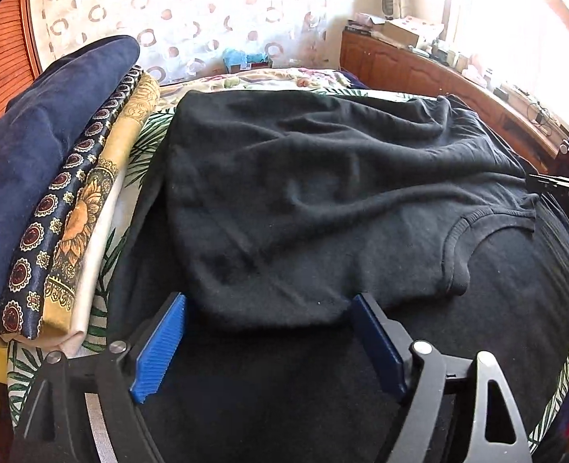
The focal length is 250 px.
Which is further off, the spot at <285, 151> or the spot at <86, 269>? the spot at <285, 151>
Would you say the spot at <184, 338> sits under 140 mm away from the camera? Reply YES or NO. YES
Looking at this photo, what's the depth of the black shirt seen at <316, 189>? Close to 155 mm.
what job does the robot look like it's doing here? folding a garment
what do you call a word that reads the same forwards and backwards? a palindrome
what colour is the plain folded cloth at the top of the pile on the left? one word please navy
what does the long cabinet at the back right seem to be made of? it looks like it's made of reddish-brown wood.
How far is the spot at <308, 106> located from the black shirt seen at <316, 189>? Approximately 104 mm.
